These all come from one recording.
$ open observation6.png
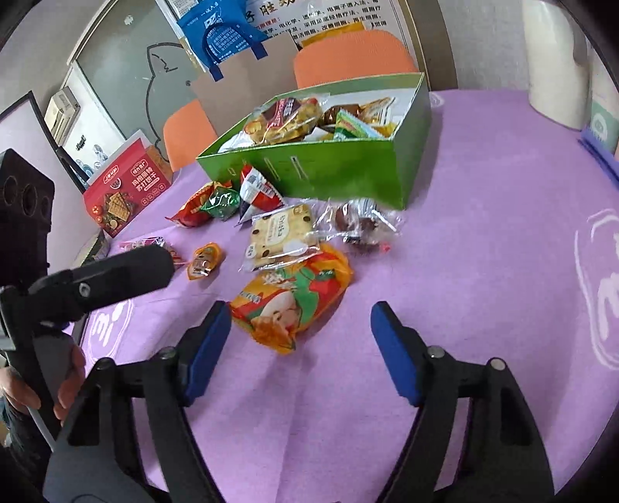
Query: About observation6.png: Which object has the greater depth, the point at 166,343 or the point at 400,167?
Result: The point at 166,343.
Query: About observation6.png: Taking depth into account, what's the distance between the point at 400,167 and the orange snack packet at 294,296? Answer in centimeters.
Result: About 11.9 centimeters.
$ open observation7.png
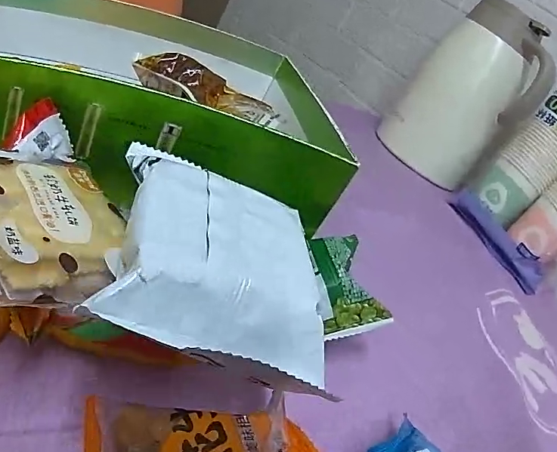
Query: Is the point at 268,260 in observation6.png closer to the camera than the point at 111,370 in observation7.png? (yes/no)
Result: No.
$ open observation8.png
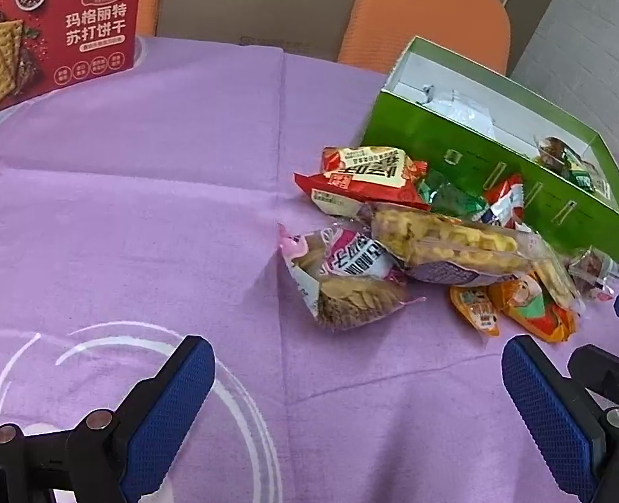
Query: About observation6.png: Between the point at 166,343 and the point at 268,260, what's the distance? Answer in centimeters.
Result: About 13.7 centimeters.
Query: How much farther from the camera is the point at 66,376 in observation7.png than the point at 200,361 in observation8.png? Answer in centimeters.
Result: 3.4 centimeters.
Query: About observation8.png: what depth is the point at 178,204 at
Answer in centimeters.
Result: About 23.7 centimeters.
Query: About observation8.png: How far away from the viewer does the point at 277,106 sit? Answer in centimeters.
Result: About 33.6 centimeters.
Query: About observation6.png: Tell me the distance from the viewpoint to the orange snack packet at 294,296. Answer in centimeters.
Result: About 14.4 centimeters.
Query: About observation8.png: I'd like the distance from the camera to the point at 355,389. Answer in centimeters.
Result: About 18.6 centimeters.
